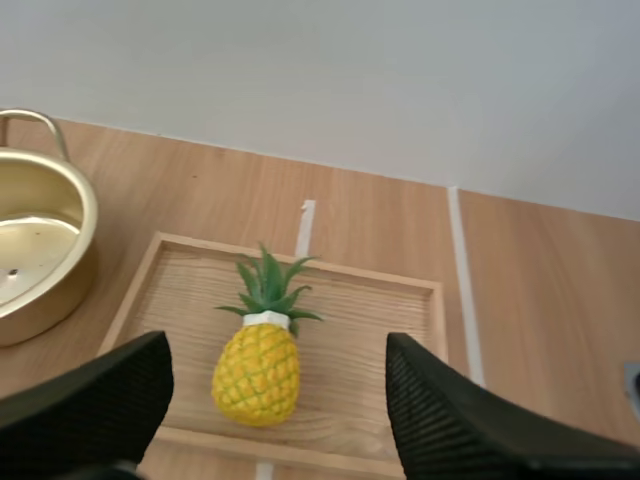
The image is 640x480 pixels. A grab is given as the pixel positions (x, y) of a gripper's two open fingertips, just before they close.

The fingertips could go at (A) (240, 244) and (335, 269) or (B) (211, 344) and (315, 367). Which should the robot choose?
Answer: B

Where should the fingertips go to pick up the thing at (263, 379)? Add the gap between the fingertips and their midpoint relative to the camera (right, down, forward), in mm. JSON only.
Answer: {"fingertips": [[201, 319], [315, 355]], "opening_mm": 88, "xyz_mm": [-47, 68, 282]}

